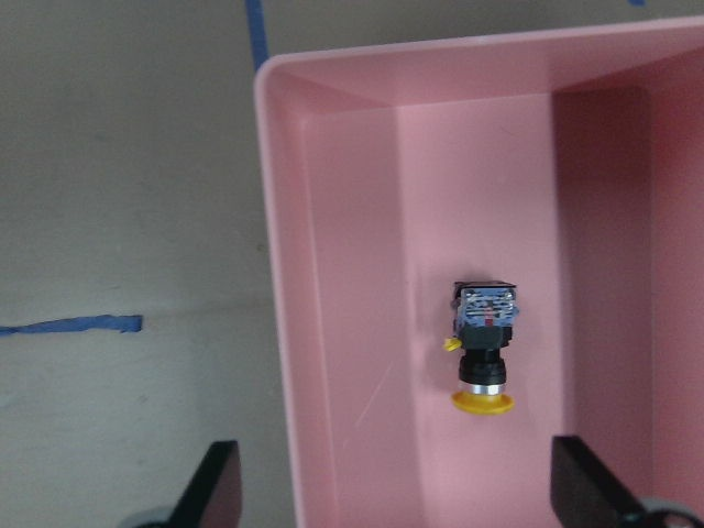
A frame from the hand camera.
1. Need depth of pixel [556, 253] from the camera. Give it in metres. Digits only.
0.327
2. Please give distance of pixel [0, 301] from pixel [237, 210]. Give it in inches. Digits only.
6.7
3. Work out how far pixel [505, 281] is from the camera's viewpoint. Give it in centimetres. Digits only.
33.0
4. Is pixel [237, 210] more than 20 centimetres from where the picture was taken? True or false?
true
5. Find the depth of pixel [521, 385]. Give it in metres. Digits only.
0.338
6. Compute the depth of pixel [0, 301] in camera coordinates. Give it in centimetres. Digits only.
33.6
